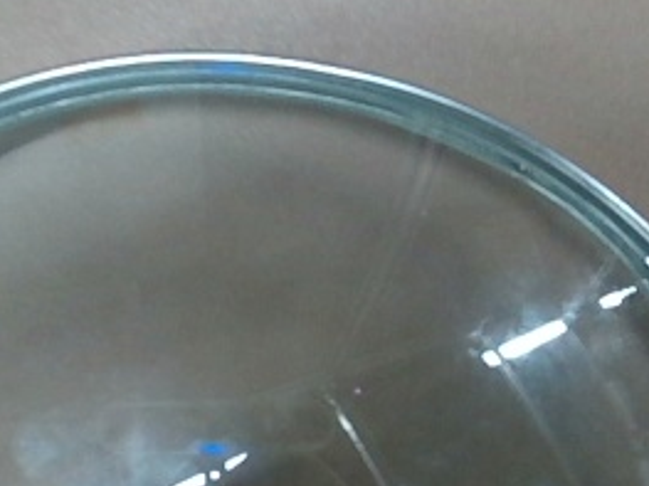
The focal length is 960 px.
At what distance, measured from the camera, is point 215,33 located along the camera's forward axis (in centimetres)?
19.5

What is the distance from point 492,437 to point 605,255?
0.043 metres

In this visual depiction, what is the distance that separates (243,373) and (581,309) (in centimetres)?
6.9

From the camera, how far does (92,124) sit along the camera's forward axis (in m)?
0.189

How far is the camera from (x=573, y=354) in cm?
19.5

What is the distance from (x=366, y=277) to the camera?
0.633ft

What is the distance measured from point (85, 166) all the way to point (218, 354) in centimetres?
4.5

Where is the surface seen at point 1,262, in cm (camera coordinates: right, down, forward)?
(-6.4, 0.4, 18.8)

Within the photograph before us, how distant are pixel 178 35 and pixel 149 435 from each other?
0.080 meters

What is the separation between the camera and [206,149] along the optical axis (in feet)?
0.624

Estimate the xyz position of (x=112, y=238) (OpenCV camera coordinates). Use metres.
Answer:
(-0.042, -0.001, 0.190)

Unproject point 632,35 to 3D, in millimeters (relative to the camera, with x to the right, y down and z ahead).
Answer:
(62, -41, 202)

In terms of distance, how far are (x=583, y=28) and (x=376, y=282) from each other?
0.065 metres

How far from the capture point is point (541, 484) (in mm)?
199

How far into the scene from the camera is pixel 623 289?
0.192m

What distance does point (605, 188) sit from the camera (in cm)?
18.7

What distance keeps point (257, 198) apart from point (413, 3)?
0.161 feet

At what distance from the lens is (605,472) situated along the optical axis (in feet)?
0.651
